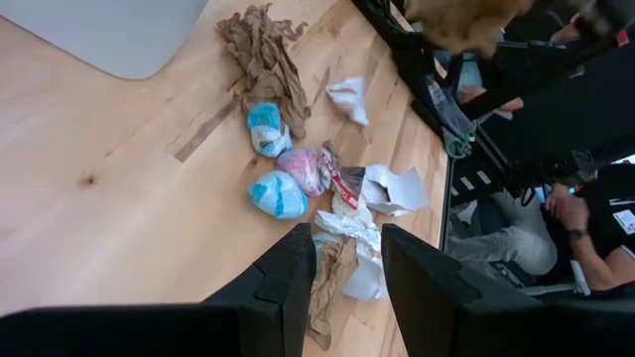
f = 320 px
Relative to the camera, the table at pixel column 159, row 228 sits at a depth of 24.8 centimetres.
In this image, the depth of the spot at column 457, row 294 is roughly 6.1 centimetres.
From the lens, the spot at column 287, row 37 is about 43.7 centimetres away.
The estimated depth of the spot at column 404, row 212 from the camera is 46.6 centimetres.
The z-distance from the camera to the spot at column 189, row 46 is 32.7 centimetres.
The spot at column 67, row 94 and the spot at column 276, row 68 differ in depth, and the closer of them is the spot at column 67, row 94.
The range from the camera to the spot at column 200, row 133 is 30.1 centimetres.
